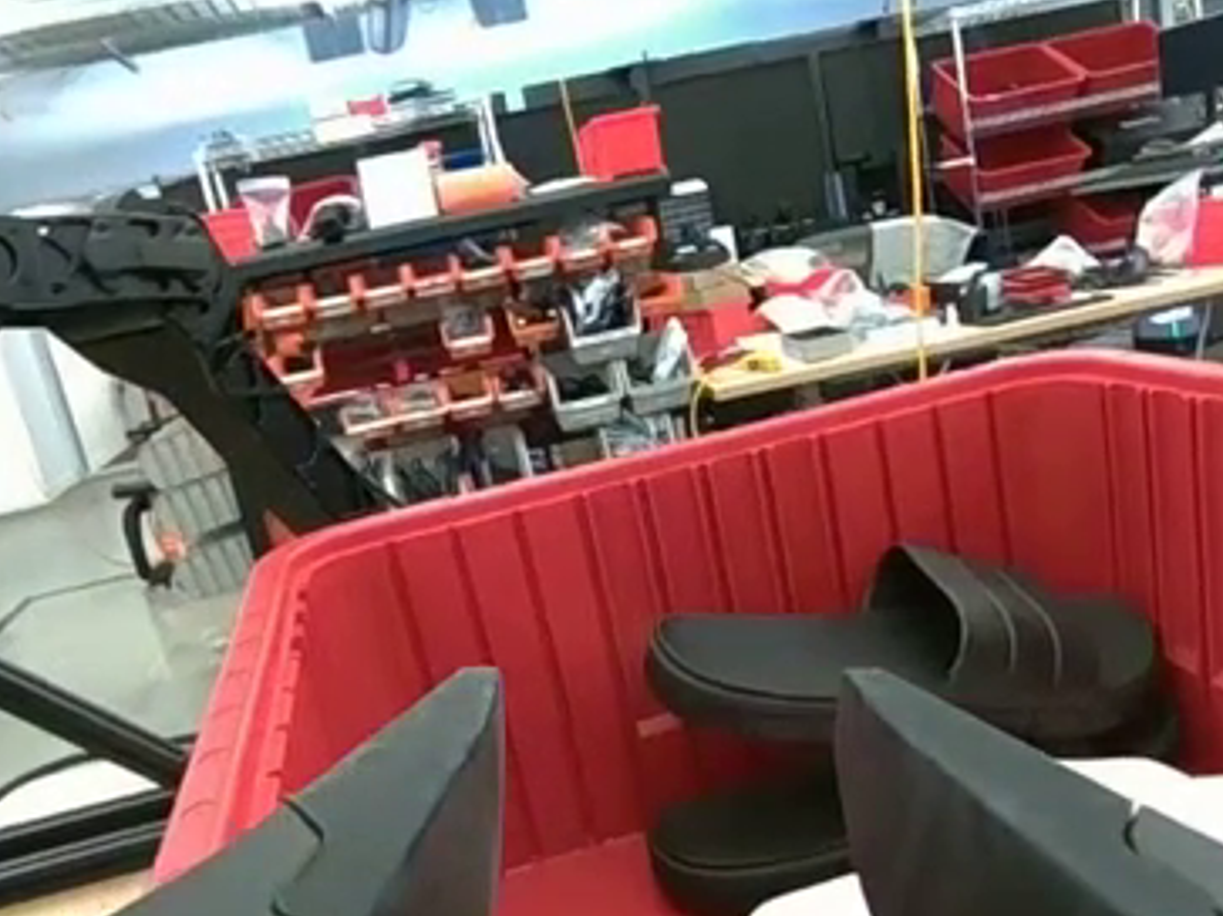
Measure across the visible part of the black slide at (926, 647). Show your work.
Real size ≈ 22.6 cm
Endpoints: (659, 632), (1161, 661)
Size in the image = √((1161 - 659)² + (661 - 632)²) = 503 px
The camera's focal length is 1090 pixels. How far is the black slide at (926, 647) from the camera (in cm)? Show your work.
Depth = focal length · real size / size in the image = 1090 · 22.6 / 503 = 49.0 cm
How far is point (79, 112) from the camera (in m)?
4.83
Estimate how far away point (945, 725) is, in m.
0.09
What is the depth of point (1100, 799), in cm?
7.4
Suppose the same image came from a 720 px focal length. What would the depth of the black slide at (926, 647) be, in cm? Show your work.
Depth = focal length · real size / size in the image = 720 · 22.6 / 503 = 32.3 cm
